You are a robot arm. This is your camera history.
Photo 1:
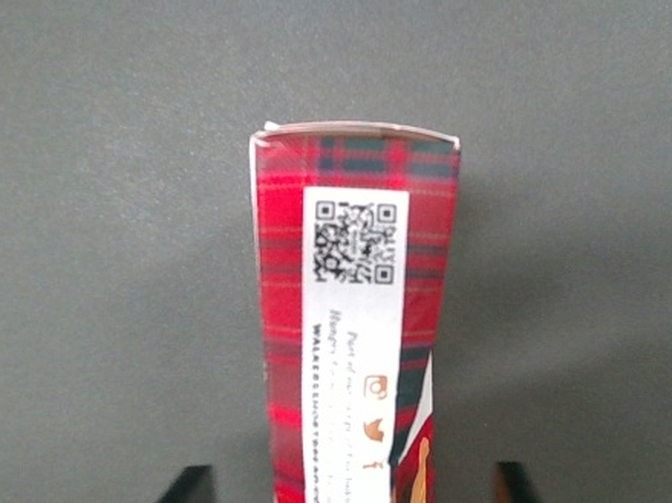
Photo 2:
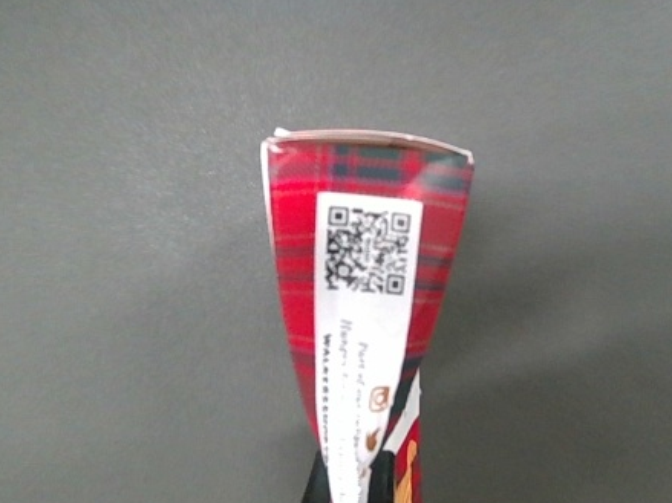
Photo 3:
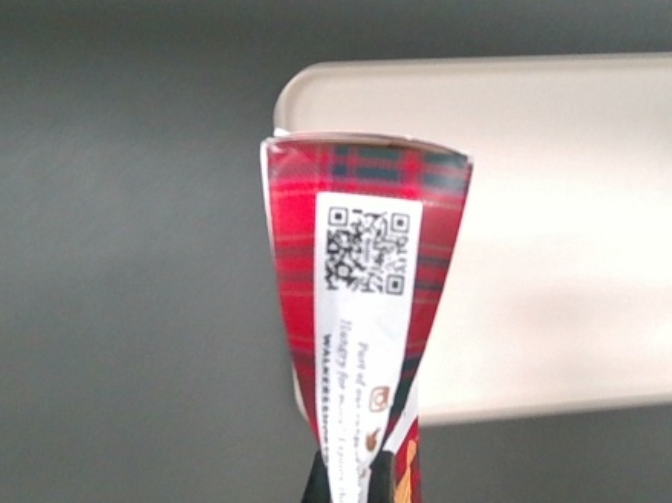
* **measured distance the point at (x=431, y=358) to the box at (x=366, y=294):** 0.358 m
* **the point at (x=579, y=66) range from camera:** 0.436 m
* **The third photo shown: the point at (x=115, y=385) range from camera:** 0.455 m
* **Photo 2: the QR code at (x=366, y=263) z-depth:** 0.108 m
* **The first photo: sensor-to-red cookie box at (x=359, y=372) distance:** 0.106 m
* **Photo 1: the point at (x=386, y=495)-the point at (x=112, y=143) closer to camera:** the point at (x=386, y=495)
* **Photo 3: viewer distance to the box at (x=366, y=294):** 0.107 m
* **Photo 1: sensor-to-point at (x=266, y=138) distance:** 0.109 m
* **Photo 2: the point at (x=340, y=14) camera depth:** 0.242 m
